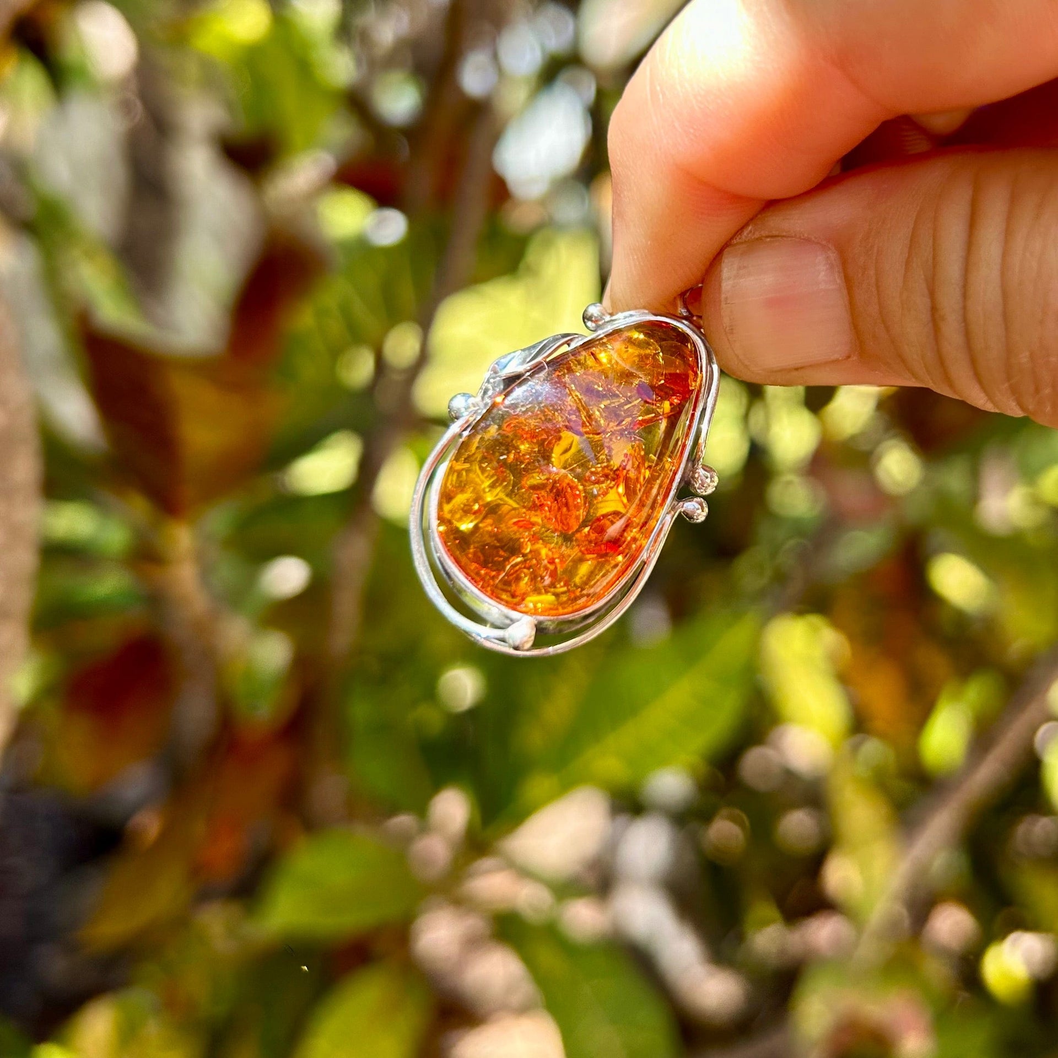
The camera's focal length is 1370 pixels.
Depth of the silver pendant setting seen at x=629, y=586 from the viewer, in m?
Approximately 0.124 meters.

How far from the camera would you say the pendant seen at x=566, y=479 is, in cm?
Approximately 12.2 centimeters.

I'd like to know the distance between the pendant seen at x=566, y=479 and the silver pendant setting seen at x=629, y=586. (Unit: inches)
Approximately 0.5 inches.

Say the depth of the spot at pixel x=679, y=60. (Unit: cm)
Approximately 11.1 centimeters.

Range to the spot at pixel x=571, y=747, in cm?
Approximately 17.0 centimeters.

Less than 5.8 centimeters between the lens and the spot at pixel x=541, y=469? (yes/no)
No.

